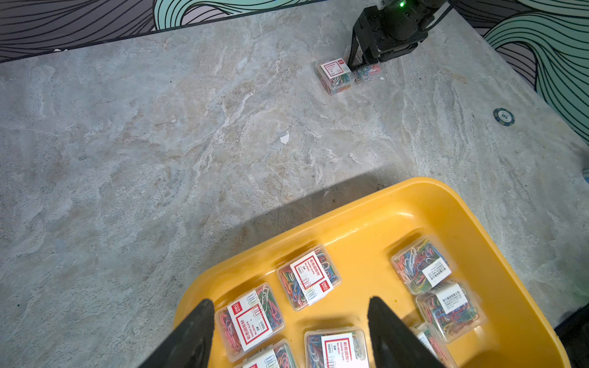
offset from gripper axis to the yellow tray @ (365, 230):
Right by 4.3 inches, down by 4.0 inches.
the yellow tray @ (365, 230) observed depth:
11.9 inches.
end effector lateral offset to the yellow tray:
Right by 4.3 inches.
